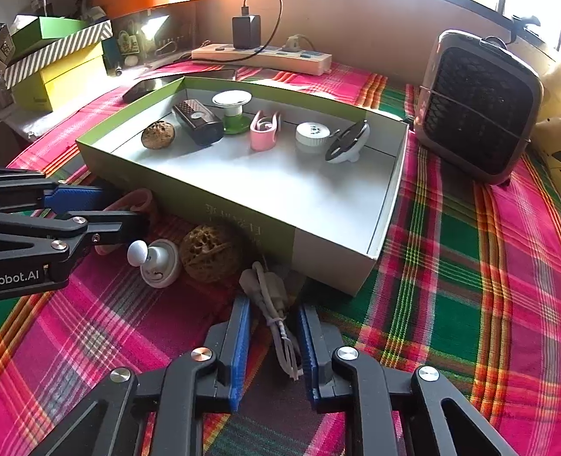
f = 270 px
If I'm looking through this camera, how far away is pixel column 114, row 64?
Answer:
18.3 inches.
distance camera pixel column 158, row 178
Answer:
5.6 inches.
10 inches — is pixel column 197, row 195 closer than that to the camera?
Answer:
Yep.
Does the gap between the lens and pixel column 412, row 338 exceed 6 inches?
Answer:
Nope.
